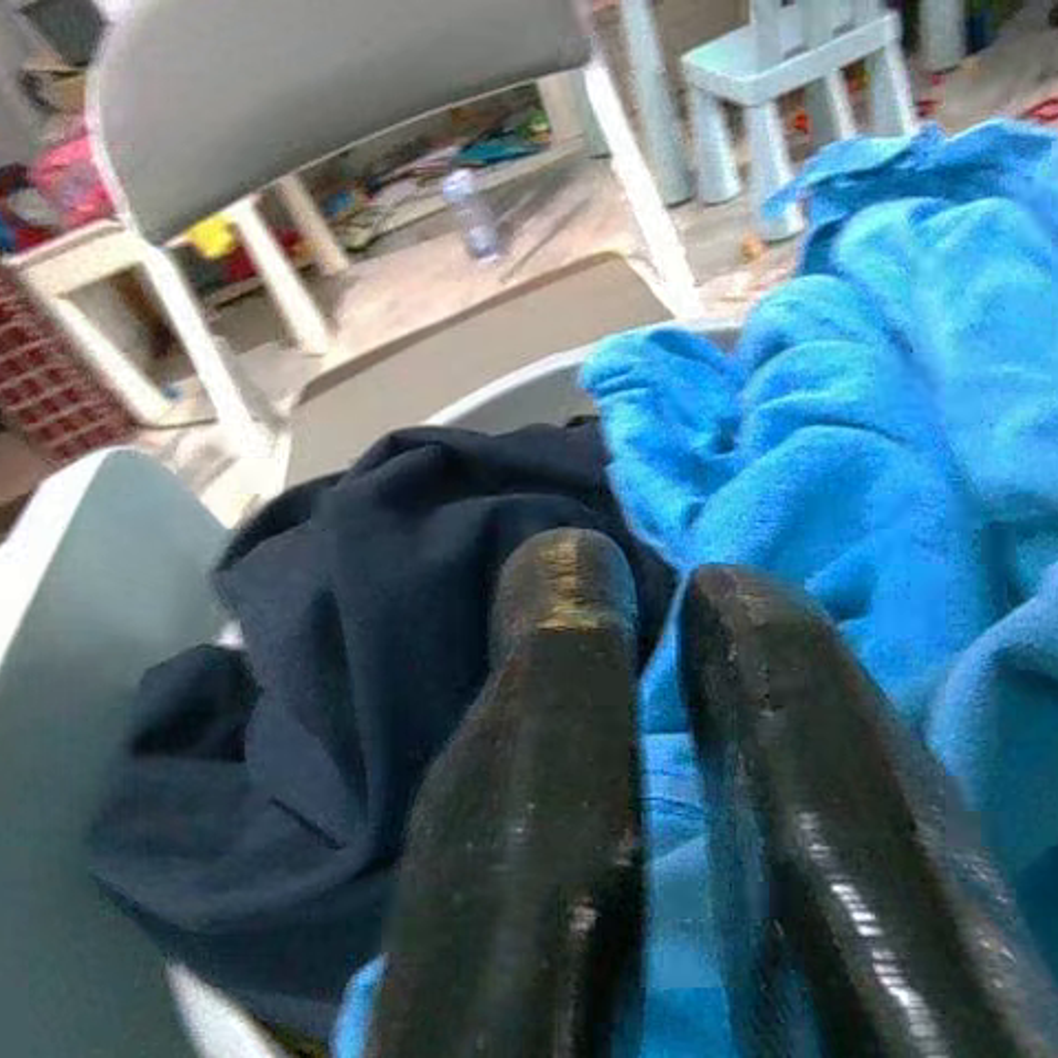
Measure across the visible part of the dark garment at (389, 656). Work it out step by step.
Actual size ≈ 16.9 cm
Opposite edges: (153, 935), (587, 424)
Size in the image = √((587 − 153)² + (935 − 424)²) = 670 px
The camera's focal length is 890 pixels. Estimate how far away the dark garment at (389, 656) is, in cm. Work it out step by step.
Depth = focal length × actual size / size in the image = 890 × 16.9 / 670 = 22.4 cm
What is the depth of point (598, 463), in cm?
24.1
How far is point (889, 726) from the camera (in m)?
0.067
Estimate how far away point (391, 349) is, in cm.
88.3
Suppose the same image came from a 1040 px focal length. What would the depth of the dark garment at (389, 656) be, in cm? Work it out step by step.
Depth = focal length × actual size / size in the image = 1040 × 16.9 / 670 = 26.2 cm
